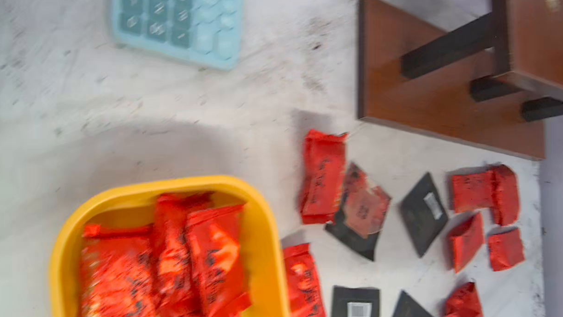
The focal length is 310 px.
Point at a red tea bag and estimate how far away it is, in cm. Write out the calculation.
Position in the image: (213, 225)
Edge pixels: (192, 268), (242, 264)
Apparent size = √((242 − 192)² + (268 − 264)²) = 50 px
True size ≈ 4.2 cm
Depth = focal length × true size ÷ apparent size = 310 × 4.2 ÷ 50 = 26.0 cm
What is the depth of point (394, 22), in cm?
41.2
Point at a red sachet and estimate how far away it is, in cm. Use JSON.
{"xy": [305, 295], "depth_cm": 32.7}
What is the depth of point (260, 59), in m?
0.34
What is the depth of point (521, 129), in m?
0.55
